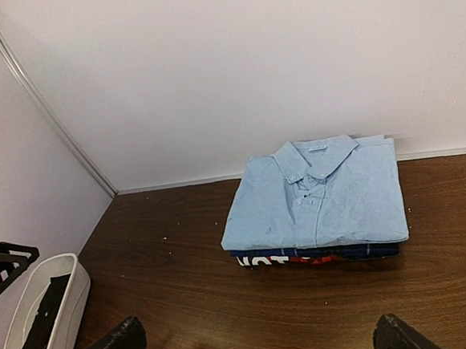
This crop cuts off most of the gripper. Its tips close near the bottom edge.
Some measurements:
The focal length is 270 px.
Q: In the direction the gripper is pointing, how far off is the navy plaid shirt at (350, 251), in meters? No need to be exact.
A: 0.23 m
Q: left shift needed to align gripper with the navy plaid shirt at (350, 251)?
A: No
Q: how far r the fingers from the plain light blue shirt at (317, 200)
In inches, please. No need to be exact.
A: 12 in
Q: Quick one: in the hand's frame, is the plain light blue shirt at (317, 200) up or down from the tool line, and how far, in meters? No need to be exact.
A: Down 0.08 m
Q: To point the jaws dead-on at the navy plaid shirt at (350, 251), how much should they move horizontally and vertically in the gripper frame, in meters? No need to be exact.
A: Right 0.13 m, down 0.13 m
